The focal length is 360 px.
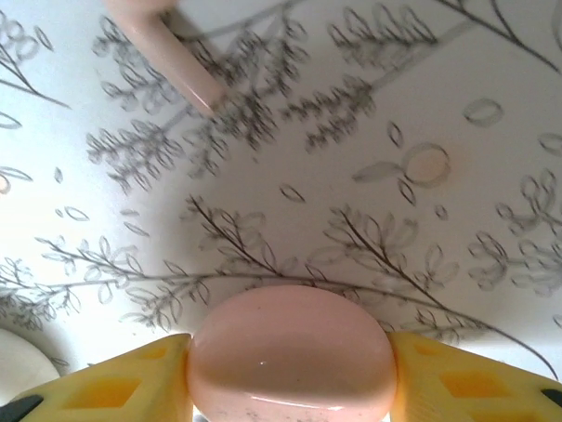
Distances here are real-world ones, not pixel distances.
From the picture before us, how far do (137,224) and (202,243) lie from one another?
0.051 feet

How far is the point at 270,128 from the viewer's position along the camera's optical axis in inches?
2.81

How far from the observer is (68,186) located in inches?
3.17

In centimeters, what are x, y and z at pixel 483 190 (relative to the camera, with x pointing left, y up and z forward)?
(-4.2, 0.4, 7.4)

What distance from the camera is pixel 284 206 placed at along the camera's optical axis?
0.260 ft

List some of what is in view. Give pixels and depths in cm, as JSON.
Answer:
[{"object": "charging case", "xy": [290, 358], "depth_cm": 6.9}, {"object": "stem", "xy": [171, 46], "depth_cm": 6.4}]

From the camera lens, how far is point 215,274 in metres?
0.089

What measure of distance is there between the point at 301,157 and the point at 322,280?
3.2 centimetres

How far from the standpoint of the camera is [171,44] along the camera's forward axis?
6.3 cm

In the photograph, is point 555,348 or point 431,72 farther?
point 555,348

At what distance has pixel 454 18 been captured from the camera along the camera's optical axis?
60 mm

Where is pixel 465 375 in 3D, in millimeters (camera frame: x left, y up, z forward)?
(-37, -33, 70)

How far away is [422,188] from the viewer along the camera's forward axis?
7.5 centimetres

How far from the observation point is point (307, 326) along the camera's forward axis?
7.0 cm

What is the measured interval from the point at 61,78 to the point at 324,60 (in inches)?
1.97

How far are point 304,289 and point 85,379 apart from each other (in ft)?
0.155
